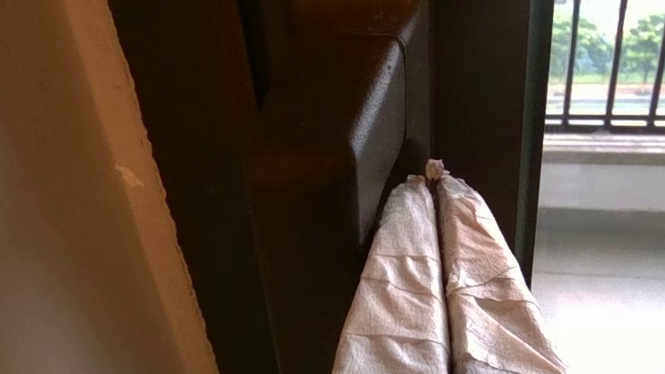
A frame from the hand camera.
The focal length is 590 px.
Operator: Need depth of pixel (576, 75) from the camera. Answer in a sentence.
Robot: Relative to the camera, pixel (576, 75) sits at a depth of 1.75m.
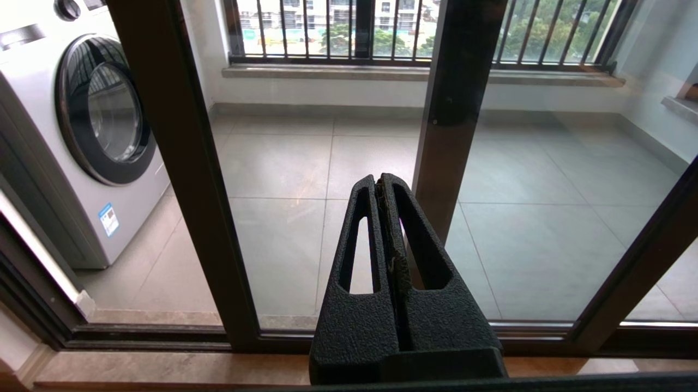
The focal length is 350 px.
Operator: Need depth of the washing machine located at (92, 126) from the camera. Answer in a sentence.
Robot: Relative to the camera, the washing machine located at (92, 126) sits at a depth of 1.08m.
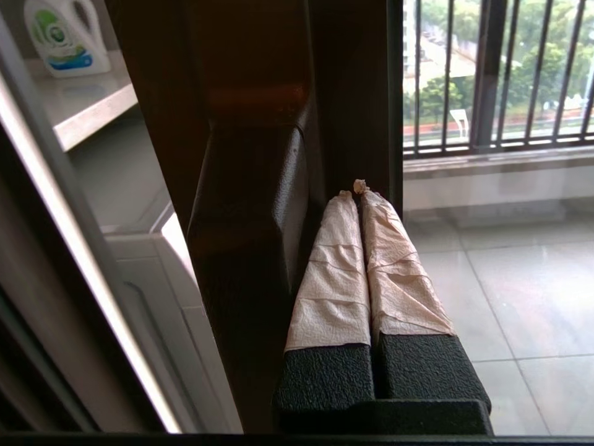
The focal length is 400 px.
Operator: Need depth of pixel (477, 228) from the camera. Answer in a sentence.
Robot: Relative to the camera, pixel (477, 228) sits at a depth of 1.83m.
